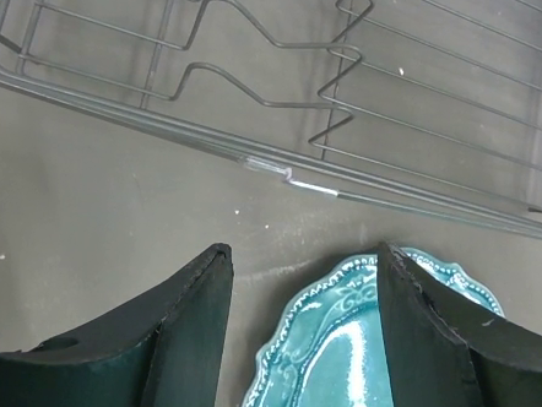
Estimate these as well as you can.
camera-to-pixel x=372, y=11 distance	33 centimetres
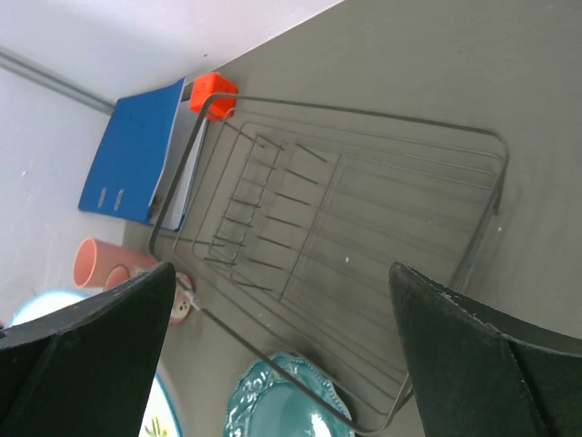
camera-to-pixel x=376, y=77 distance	47 centimetres
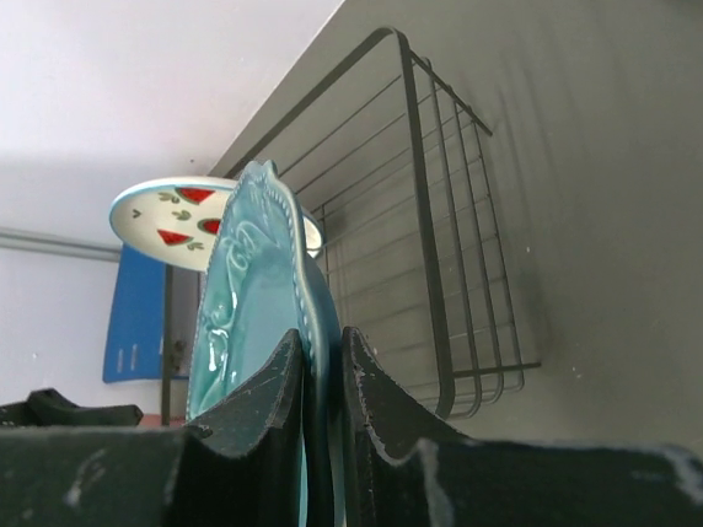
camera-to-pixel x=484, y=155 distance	37 centimetres
